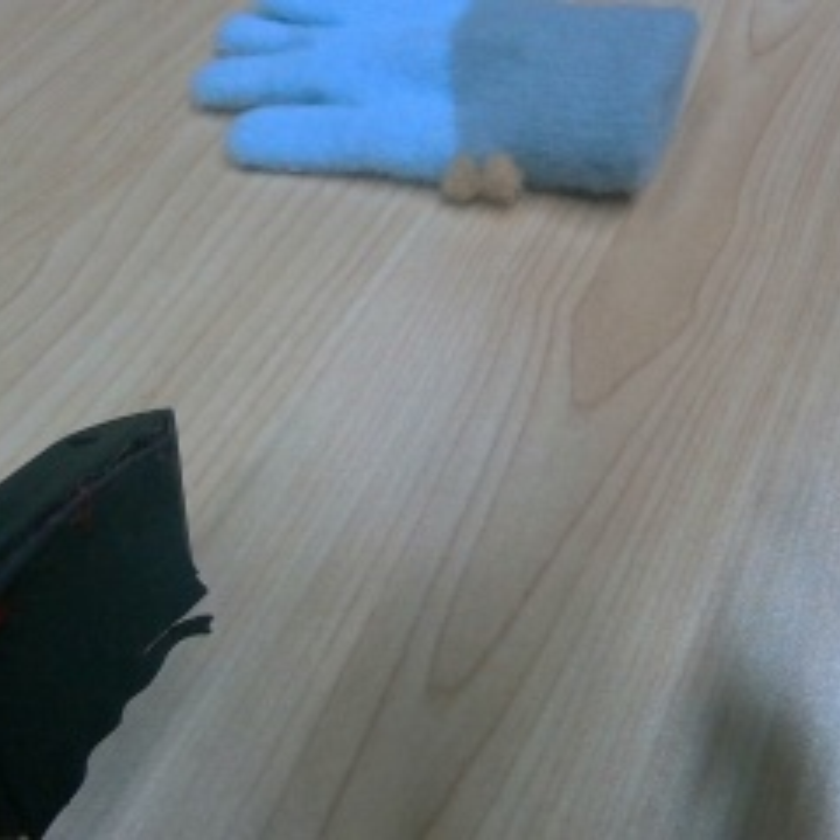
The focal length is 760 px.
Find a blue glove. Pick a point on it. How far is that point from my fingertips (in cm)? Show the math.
Where the fingertips would meet: pixel (537, 471), depth ~ 11.4 cm
Blue glove: pixel (453, 92), depth ~ 18.3 cm
Forward = object depth - fingertip depth = 18.3 - 11.4 = 6.9 cm
Right of the fingertips ~ -1.4 cm
Down from the fingertips ~ -8.7 cm
Total distance = sqrt(forward**2 + right**2 + down**2) = sqrt(6.9**2 + (-1.4)**2 + (-8.7)**2) = 11.2 cm
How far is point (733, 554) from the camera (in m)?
0.127
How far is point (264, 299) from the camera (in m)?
0.166
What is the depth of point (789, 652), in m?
0.118
